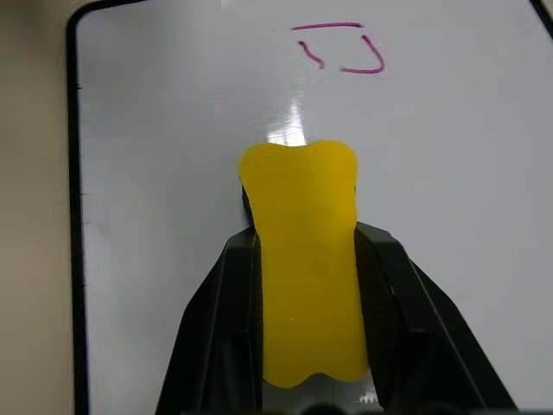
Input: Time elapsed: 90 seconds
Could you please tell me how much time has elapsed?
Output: 90 seconds have elapsed.
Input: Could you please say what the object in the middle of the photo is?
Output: It looks like a yellow whiteboard eraser.
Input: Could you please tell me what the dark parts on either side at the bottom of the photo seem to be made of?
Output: They seem to be made of hard plastic.
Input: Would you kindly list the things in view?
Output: Whiteboard, yellow eraser, gripper fingers, marker lines
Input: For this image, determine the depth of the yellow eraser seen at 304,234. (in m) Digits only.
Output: 0.093
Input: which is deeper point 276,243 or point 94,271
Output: point 94,271
